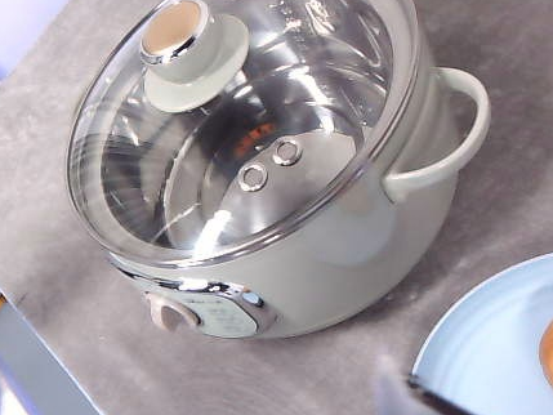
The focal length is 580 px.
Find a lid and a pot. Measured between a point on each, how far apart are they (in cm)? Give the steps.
Lid: at (252, 94), depth ≈ 46.6 cm
Pot: at (263, 232), depth ≈ 31.4 cm
Gap across the image ≈ 12.1 cm
Depth gap = 46.6 - 31.4 = 15.2 cm
Distance = √(gap across the image² + depth gap²) = √(12.1² + 15.2²) = 19.4 cm
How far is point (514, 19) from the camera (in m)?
0.444
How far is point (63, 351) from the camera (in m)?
0.531
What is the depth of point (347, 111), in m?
0.436
